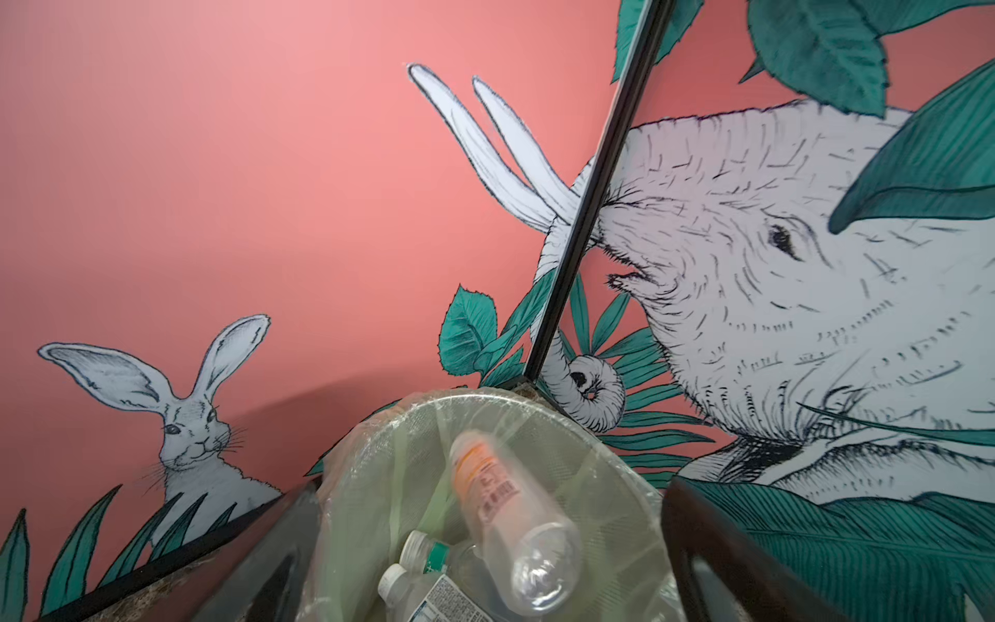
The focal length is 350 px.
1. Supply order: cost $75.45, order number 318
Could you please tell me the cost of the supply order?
The supply order costs $75.45.
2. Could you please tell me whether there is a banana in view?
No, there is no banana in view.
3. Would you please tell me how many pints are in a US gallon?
8 US pints
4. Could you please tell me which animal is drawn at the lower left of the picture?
It is a white rabbit with long ears.
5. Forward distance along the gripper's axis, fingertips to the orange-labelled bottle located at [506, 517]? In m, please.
around 0.110 m
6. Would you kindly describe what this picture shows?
A round bin with a clear liner holds a few plastic bottles, in front of a pink wall mural of a rabbit, an elephant and green leaves.
